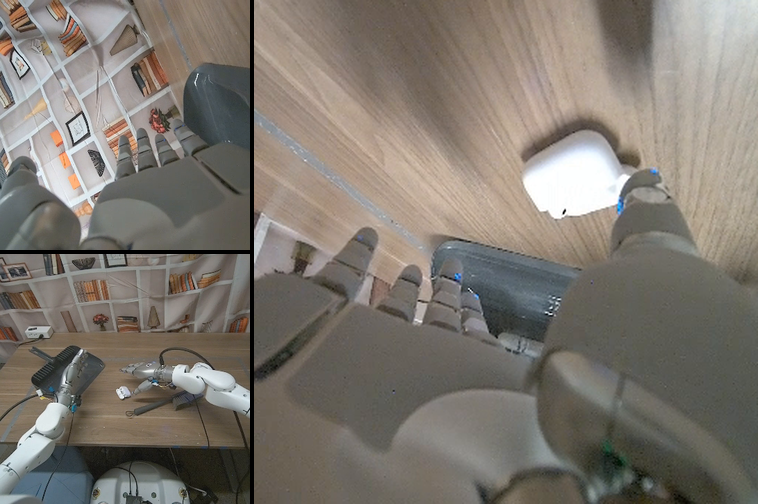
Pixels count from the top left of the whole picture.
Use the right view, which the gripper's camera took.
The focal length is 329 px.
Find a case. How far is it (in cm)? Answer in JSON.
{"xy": [575, 178], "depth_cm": 18.5}
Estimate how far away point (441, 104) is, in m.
0.194
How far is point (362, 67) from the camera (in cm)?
18.6
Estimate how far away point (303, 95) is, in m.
0.224
